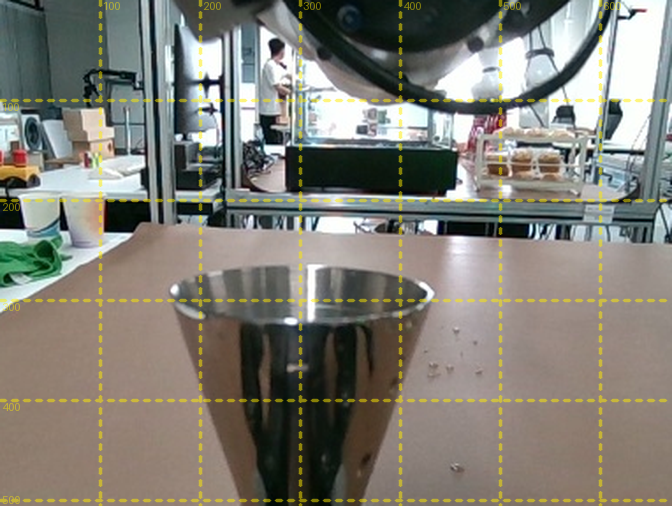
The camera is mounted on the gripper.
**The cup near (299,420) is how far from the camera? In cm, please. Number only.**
11.2

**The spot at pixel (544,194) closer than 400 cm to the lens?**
Yes.

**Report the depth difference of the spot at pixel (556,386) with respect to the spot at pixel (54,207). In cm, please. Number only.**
-62.1

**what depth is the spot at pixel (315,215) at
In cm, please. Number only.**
186.8

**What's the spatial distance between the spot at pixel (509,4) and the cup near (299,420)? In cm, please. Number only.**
25.5

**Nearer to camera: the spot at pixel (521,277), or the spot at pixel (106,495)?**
spot at pixel (106,495)

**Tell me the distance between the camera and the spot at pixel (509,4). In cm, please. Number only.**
31.0

